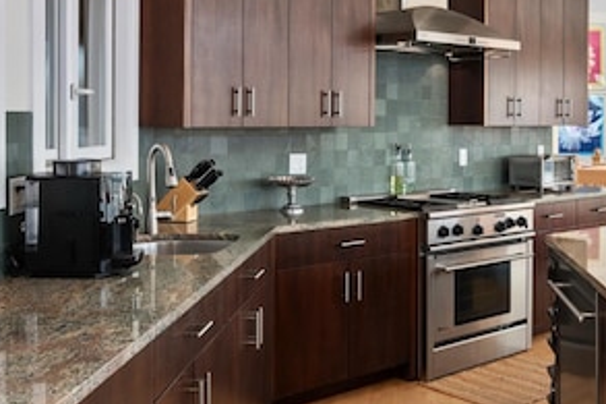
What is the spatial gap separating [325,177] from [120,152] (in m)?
1.30

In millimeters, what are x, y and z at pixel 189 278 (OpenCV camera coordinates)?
(-334, 223, 2409)

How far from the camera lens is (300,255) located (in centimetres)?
360

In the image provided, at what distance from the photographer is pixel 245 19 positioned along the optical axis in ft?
11.8

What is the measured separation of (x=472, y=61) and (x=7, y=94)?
3.05 meters

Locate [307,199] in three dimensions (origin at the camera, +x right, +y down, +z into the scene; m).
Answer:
(0.03, -0.02, 4.29)

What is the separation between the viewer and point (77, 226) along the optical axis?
244 cm

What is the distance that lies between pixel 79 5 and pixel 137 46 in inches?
13.0

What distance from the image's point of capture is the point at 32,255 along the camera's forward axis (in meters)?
2.50

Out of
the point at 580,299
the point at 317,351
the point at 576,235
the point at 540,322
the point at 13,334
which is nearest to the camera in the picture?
the point at 13,334

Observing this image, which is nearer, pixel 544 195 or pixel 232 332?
pixel 232 332

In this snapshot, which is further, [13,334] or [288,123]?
[288,123]

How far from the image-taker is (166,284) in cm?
232

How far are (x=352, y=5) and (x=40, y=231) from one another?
7.16 feet

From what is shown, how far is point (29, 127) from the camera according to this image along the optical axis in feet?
8.60

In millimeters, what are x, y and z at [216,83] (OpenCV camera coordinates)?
(-390, -542, 3533)

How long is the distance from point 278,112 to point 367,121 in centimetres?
59

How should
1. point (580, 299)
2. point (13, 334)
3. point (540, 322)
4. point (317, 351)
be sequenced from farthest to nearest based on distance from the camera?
1. point (540, 322)
2. point (317, 351)
3. point (580, 299)
4. point (13, 334)

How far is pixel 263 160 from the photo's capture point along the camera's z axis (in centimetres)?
410

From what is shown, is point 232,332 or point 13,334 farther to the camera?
point 232,332

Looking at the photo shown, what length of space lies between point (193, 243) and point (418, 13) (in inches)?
69.3

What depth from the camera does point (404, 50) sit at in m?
4.52

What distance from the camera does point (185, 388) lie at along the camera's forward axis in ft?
7.35
